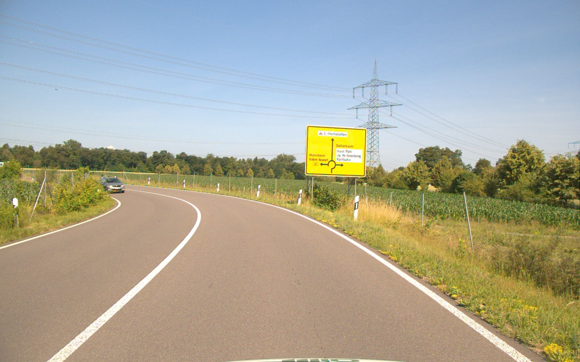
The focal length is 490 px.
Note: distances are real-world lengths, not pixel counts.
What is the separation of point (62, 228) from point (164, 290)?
36.1 ft

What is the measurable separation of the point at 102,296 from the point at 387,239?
802 centimetres

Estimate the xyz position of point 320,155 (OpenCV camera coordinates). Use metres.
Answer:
(1.45, -1.17, 26.90)

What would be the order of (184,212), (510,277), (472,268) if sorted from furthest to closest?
(184,212), (472,268), (510,277)

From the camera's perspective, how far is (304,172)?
26.4 metres

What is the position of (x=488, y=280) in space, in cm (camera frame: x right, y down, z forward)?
(299, 152, 755)

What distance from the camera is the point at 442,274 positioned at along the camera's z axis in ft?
25.0

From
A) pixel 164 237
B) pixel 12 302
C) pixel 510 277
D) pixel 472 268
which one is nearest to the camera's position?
pixel 12 302

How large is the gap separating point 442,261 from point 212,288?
4.55 m

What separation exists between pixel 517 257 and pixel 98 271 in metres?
7.98

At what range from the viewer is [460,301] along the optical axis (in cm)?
626

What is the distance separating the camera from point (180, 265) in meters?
8.90

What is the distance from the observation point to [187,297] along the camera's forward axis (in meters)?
6.52

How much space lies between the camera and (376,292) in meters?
6.72

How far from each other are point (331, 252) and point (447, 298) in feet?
13.7

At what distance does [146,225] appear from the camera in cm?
1681

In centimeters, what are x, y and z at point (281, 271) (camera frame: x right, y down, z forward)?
(-22, 151, 825)

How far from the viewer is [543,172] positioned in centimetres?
5896

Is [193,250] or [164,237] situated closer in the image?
[193,250]

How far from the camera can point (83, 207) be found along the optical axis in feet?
82.2

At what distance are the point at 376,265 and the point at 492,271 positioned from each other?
246 centimetres

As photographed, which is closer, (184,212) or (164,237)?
(164,237)

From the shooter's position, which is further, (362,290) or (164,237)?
(164,237)
